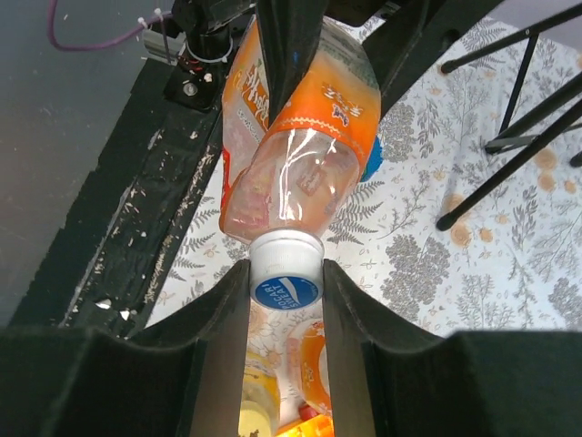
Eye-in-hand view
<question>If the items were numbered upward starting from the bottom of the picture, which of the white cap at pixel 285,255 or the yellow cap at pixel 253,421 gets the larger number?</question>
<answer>The white cap.</answer>
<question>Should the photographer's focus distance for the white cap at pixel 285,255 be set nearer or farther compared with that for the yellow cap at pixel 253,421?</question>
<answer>Nearer.</answer>
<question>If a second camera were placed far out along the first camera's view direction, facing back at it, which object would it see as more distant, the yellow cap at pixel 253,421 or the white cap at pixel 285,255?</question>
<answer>The white cap.</answer>
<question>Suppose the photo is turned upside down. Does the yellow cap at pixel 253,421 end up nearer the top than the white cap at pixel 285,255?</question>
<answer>Yes.</answer>
